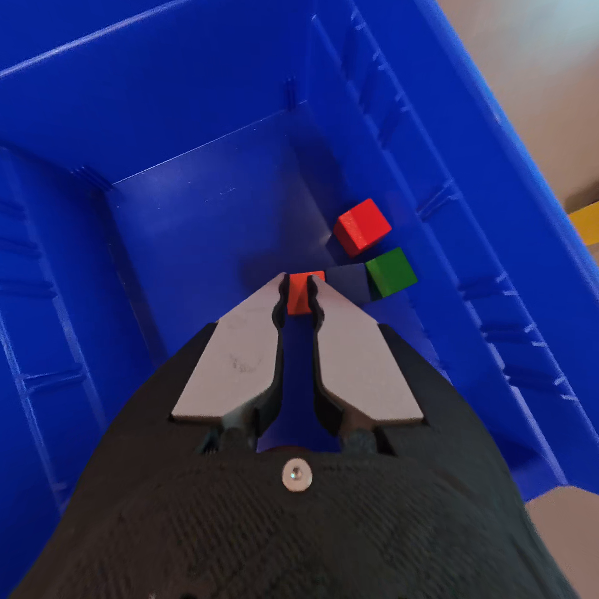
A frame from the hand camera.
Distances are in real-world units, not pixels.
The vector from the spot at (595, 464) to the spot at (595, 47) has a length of 30.7cm.
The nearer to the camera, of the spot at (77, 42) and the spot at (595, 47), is the spot at (77, 42).
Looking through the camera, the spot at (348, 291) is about 15.5cm away.
